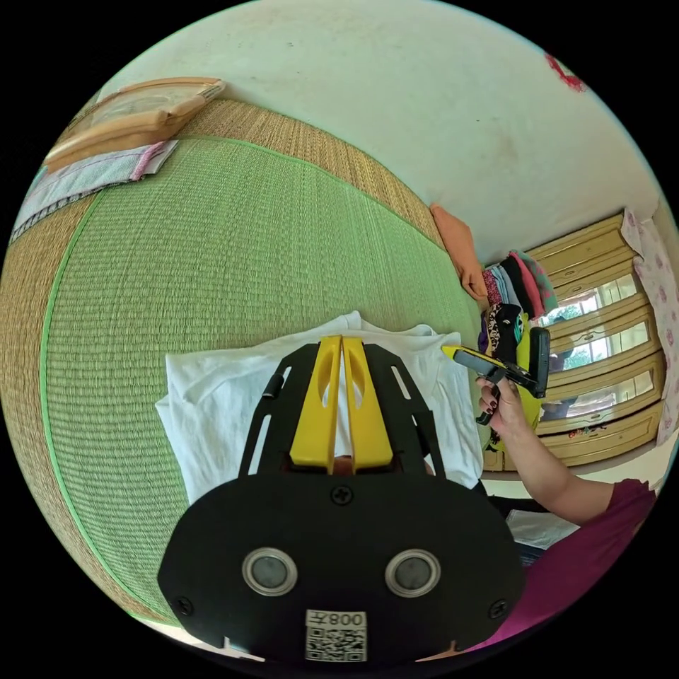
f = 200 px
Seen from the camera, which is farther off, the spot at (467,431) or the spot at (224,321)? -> the spot at (467,431)
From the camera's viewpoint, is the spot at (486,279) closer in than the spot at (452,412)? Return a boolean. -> false
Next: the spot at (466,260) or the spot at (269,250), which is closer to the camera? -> the spot at (269,250)
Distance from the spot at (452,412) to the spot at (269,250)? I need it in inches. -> approximately 17.8 inches
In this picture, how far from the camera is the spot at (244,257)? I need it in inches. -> approximately 7.8 inches
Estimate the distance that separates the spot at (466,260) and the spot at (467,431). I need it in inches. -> approximately 24.8 inches
